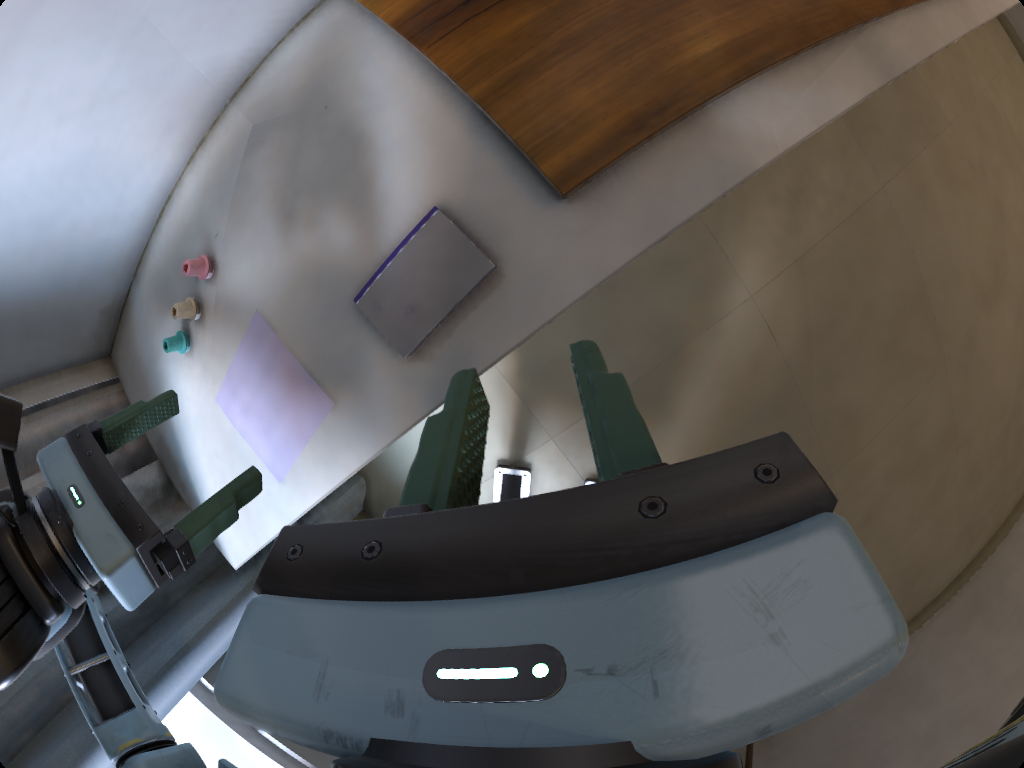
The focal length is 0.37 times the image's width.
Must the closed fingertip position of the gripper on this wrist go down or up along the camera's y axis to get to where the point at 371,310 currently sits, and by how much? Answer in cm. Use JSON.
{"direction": "up", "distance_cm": 6.4}

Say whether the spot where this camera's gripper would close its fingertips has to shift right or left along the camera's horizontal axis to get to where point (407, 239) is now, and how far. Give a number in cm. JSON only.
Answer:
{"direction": "left", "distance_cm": 9.7}

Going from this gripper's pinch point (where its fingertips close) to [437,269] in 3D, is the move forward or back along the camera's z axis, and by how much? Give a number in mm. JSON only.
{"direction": "forward", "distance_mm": 159}

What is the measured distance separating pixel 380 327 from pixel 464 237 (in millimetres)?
111

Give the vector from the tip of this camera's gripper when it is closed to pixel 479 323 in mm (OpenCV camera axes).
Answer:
(-35, -50, 177)

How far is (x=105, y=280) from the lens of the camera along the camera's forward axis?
0.345m

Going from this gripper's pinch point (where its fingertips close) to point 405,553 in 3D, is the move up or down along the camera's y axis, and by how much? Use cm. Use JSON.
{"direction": "down", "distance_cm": 3.3}

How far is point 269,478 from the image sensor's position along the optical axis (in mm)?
424

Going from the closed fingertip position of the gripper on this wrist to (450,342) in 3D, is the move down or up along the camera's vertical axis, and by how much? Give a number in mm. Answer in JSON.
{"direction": "up", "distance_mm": 34}

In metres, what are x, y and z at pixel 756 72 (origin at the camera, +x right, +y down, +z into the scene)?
(0.218, -0.278, 0.211)

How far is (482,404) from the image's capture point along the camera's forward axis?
0.145 metres

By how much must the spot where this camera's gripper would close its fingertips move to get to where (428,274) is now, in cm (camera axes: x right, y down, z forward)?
(-7.8, -9.1, 16.1)

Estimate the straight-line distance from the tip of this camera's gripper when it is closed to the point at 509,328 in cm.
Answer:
18.0

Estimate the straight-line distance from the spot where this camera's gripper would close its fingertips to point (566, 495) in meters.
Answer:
0.091

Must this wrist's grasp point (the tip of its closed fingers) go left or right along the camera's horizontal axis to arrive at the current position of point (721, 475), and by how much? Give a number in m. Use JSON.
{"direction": "right", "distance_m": 0.029}

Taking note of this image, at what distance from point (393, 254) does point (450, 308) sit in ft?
0.238

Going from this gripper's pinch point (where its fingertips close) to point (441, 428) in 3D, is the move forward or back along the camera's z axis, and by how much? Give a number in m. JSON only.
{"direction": "back", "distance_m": 0.036}

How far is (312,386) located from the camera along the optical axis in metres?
0.375

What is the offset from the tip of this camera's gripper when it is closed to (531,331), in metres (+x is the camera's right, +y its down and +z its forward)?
(0.010, -0.042, 0.172)

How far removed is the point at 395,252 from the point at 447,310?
72 millimetres
